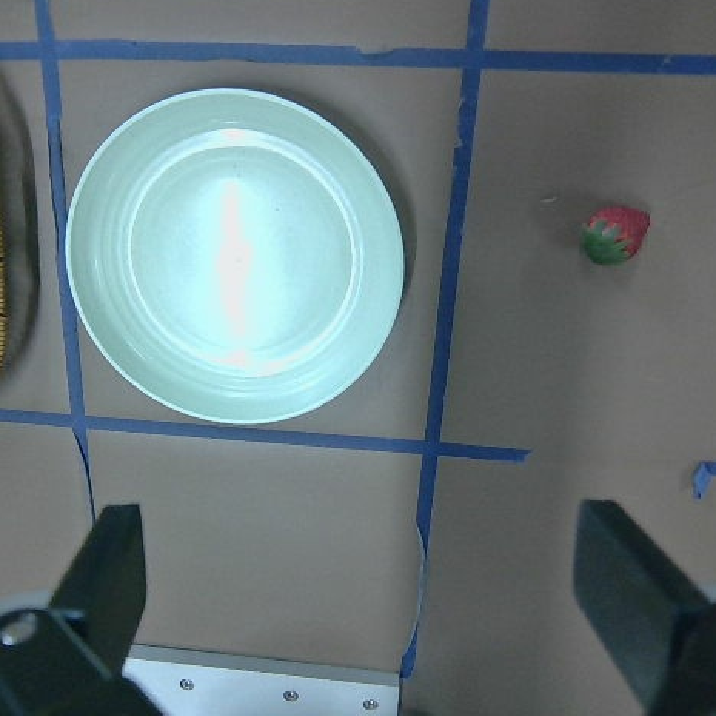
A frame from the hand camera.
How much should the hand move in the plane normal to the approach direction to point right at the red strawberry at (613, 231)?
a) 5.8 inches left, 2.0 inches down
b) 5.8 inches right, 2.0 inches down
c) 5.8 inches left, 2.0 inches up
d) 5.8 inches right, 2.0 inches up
d
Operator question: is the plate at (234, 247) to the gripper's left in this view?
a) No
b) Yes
b
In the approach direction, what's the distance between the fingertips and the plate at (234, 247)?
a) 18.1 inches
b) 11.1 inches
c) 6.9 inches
b
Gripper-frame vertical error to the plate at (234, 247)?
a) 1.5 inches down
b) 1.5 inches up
b
